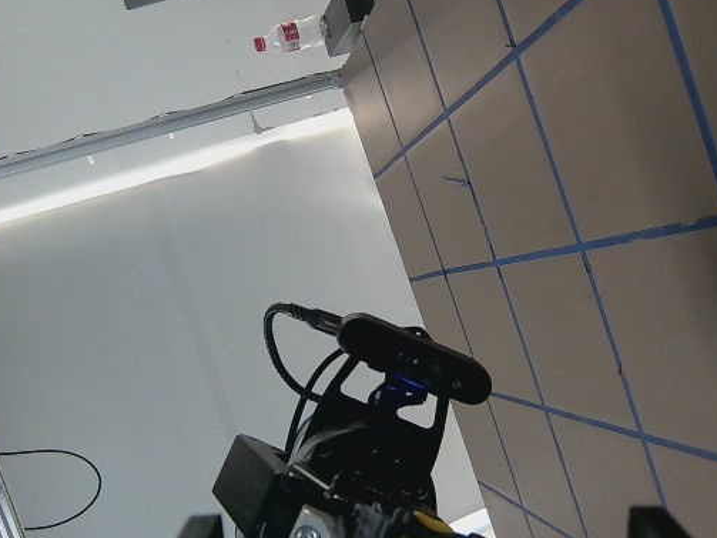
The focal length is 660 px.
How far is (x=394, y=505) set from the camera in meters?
0.25

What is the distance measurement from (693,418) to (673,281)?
6.03 inches

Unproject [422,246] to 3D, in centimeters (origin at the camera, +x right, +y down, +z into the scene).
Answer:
(12.8, -4.5, 131.8)

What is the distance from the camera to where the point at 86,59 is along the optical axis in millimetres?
2455

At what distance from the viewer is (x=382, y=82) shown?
123.3cm

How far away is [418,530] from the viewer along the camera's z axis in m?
0.22

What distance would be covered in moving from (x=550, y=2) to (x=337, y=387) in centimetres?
51.3

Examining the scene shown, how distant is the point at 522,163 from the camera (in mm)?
846

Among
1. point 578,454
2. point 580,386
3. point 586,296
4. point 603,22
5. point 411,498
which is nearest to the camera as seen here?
point 411,498

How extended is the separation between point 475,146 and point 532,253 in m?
0.18

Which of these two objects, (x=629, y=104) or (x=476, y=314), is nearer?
(x=629, y=104)

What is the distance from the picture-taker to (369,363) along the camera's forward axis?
0.35m

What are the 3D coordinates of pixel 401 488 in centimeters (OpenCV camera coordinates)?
(2.1, 10.6, 31.6)

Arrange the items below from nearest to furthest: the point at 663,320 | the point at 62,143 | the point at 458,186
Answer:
1. the point at 663,320
2. the point at 458,186
3. the point at 62,143

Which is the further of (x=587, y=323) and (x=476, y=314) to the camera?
(x=476, y=314)

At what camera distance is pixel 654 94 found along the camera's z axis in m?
0.59

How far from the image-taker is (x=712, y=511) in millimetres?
693

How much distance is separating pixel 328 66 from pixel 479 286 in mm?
745

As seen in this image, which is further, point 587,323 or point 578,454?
point 578,454

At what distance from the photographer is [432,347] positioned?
0.35 m

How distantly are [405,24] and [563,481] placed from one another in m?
0.76

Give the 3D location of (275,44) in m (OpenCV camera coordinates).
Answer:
(-0.180, -0.489, 1.467)

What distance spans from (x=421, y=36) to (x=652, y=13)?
497 mm
